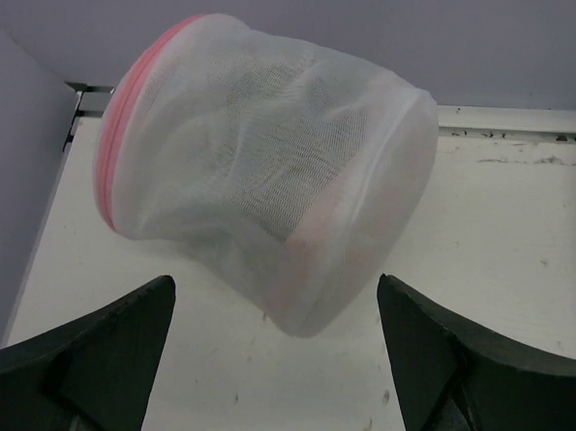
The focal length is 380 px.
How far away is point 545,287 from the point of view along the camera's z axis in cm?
26.0

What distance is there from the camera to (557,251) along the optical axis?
10.44 inches

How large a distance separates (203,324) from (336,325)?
0.10 metres

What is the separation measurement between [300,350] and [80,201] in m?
0.24

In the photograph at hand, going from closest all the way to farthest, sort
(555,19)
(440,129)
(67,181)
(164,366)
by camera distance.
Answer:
1. (555,19)
2. (164,366)
3. (440,129)
4. (67,181)

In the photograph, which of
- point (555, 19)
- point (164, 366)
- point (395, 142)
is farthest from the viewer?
point (164, 366)

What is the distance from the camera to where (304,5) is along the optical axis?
0.25m

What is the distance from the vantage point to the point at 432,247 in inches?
11.14

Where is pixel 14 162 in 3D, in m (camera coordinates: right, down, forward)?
(-0.259, -0.050, 0.364)

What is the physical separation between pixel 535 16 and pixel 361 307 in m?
0.22

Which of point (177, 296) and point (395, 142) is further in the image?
point (177, 296)

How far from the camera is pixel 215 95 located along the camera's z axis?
0.598ft

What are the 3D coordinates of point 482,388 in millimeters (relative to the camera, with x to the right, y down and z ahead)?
(37, 33, 69)

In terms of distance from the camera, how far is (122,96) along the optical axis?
18.8cm

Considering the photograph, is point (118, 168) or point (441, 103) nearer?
point (118, 168)

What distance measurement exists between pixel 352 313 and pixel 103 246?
222 mm

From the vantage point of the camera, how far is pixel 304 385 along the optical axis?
270mm

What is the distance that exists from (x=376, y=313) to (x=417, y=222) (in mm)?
77

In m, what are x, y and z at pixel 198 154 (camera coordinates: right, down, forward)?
(-0.042, -0.029, 0.182)

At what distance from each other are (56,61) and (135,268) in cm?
21.6

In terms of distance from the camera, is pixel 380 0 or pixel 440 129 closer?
pixel 380 0

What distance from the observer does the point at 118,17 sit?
0.29m

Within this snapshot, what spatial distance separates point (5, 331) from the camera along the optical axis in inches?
13.02
